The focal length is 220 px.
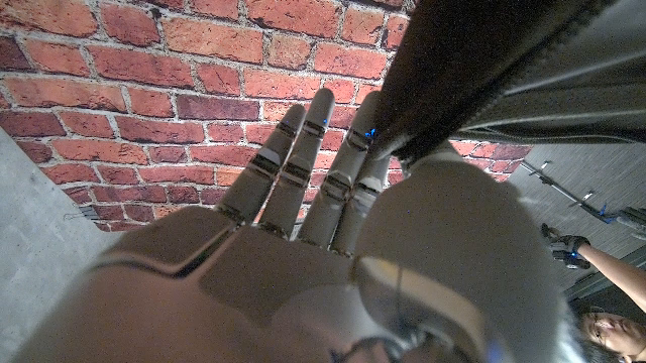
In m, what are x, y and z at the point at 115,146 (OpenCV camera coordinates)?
(-0.531, -0.099, 0.562)

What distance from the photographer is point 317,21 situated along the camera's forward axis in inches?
18.36

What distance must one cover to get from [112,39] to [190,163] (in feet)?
0.929

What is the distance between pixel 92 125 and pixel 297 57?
19.71 inches

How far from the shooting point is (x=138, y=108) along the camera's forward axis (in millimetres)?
512

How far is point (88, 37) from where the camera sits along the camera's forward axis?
1.388 ft

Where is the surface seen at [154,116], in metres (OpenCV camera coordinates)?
(-0.406, -0.159, 0.528)

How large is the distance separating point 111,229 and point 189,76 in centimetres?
58.1

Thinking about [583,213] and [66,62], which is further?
[583,213]

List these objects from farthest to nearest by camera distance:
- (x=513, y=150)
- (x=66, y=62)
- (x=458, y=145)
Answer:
(x=513, y=150) → (x=458, y=145) → (x=66, y=62)

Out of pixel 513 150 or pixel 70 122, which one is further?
pixel 513 150

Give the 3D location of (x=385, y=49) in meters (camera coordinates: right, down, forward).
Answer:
(0.135, -0.302, 0.525)

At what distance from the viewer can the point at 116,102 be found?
1.638ft

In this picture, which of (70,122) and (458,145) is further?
(458,145)

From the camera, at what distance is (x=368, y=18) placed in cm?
47.9

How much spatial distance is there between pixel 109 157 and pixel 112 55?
25.5 centimetres

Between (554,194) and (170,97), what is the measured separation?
7.713ft

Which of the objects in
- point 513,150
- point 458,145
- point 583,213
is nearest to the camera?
point 458,145

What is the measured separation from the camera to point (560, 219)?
1.658 metres

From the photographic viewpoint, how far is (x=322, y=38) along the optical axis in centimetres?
48.7

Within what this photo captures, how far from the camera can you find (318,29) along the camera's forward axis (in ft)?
1.559

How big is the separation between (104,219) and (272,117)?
0.620 m

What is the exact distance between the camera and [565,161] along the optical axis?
1.580 meters
